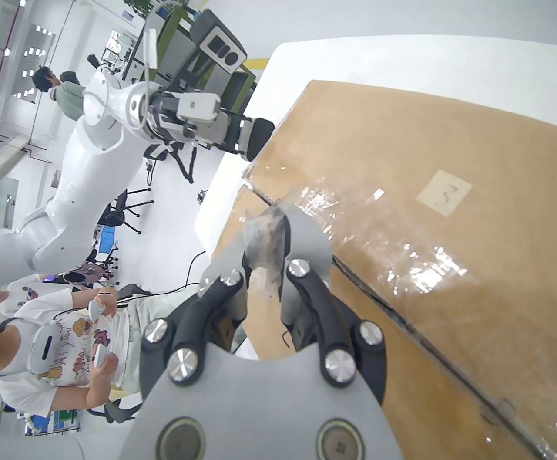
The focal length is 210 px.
### Can you estimate how wide the small paper tag actually is? No need to be exact.
0.02 meters

### Camera-to-small paper tag range?
A) 0.04 meters B) 0.11 meters C) 0.07 meters
B

